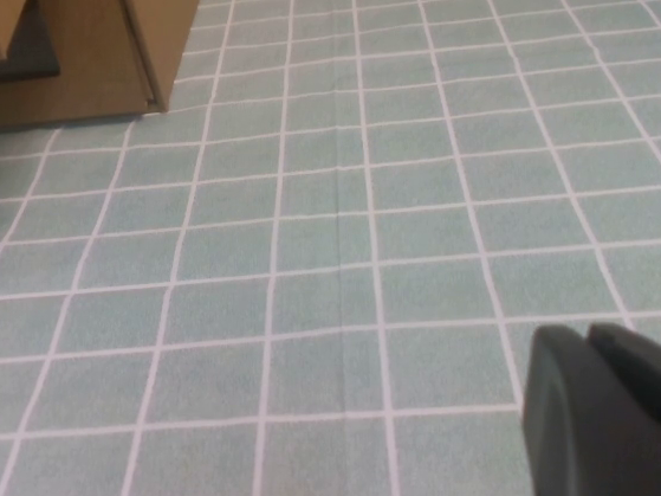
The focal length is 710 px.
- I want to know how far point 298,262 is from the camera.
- 33.8 centimeters
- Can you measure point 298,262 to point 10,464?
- 14.7 centimeters
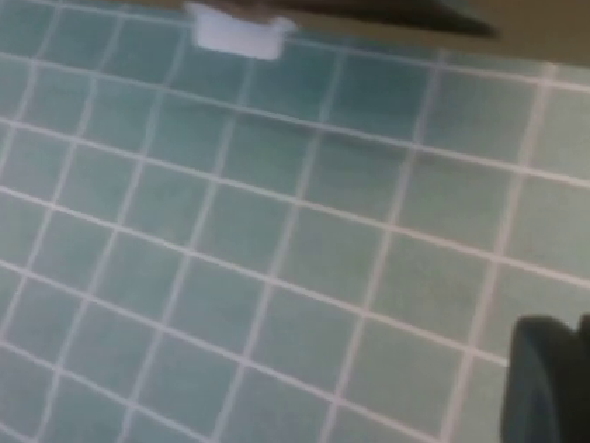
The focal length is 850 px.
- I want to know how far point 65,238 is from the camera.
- 46.1 centimeters
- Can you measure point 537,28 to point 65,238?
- 30.7 centimeters
